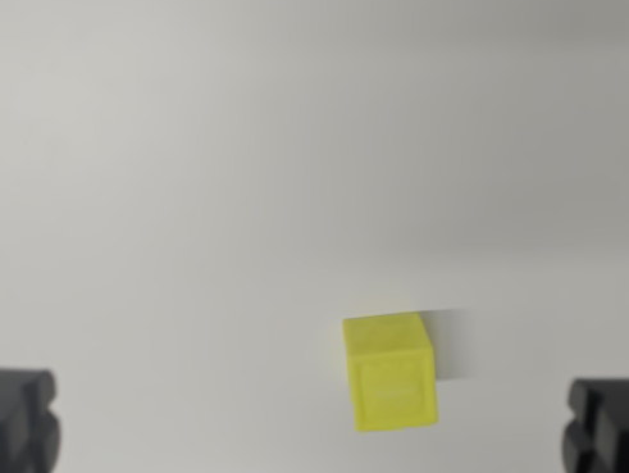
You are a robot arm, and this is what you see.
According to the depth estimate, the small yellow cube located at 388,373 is 41.8 centimetres from the camera.
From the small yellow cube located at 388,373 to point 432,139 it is 15.3 centimetres.
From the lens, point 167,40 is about 39.8 centimetres away.
